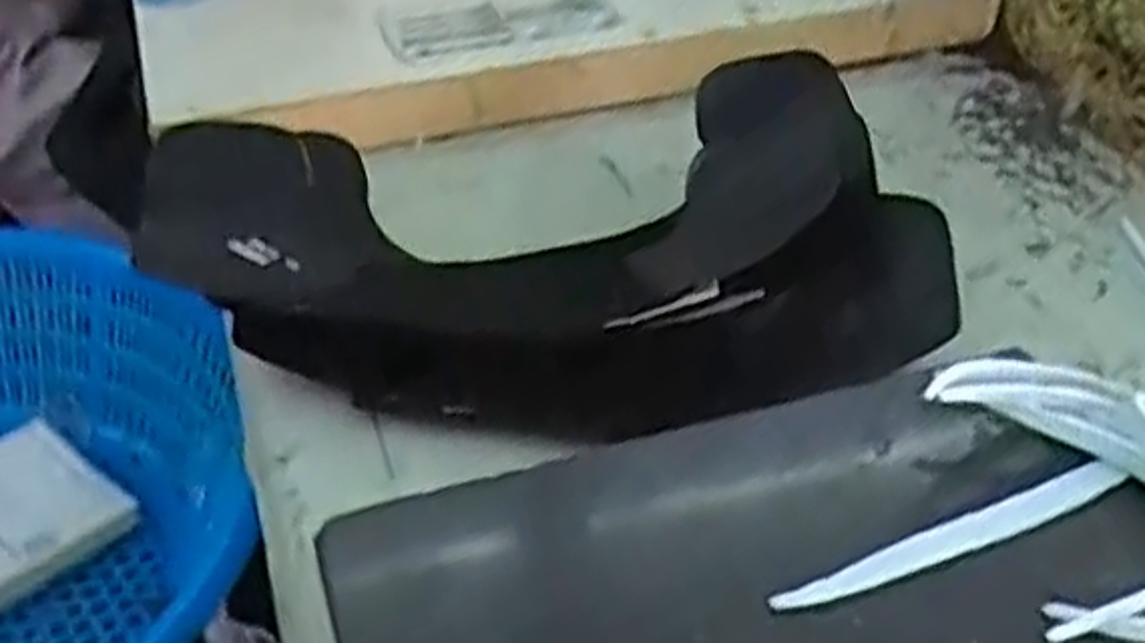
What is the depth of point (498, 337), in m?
0.52
